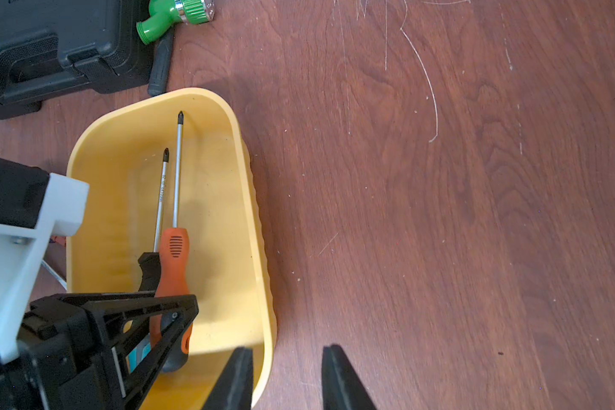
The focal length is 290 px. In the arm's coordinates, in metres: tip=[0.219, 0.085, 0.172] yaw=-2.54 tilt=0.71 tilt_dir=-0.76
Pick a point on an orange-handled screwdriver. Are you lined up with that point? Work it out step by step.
Orange-handled screwdriver: at (174, 259)
Spot straight below the gripper: (326, 307)
Offset right in the image ≈ -0.128 m
Offset up in the image ≈ 0.037 m
Image right, in the arm's axes = (cos(yaw), sin(yaw)) = (cos(-2.54), sin(-2.54)) = (-0.824, -0.566)
Image up, in the arm's axes = (-sin(yaw), cos(yaw)) = (0.566, -0.824)
Move = offset right × image right + offset up × image up = -0.128 × (-0.824, -0.566) + 0.037 × (0.566, -0.824) = (0.126, 0.042) m
Target = tip + move = (0.219, 0.085) + (0.126, 0.042) = (0.345, 0.127) m
Distance to move = √(0.126² + 0.042²) = 0.133 m
Lined up (within 0.02 m)? 0.133 ≥ 0.02, so no
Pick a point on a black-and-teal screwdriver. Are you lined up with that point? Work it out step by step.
Black-and-teal screwdriver: at (149, 268)
Spot straight below the gripper: (326, 307)
Offset right in the image ≈ -0.160 m
Offset up in the image ≈ 0.030 m
Image right, in the arm's axes = (cos(yaw), sin(yaw)) = (cos(-2.54), sin(-2.54)) = (-0.824, -0.566)
Image up, in the arm's axes = (-sin(yaw), cos(yaw)) = (0.566, -0.824)
Move = offset right × image right + offset up × image up = -0.160 × (-0.824, -0.566) + 0.030 × (0.566, -0.824) = (0.149, 0.066) m
Target = tip + move = (0.219, 0.085) + (0.149, 0.066) = (0.368, 0.151) m
Distance to move = √(0.149² + 0.066²) = 0.163 m
Lined up (within 0.02 m)? 0.163 ≥ 0.02, so no
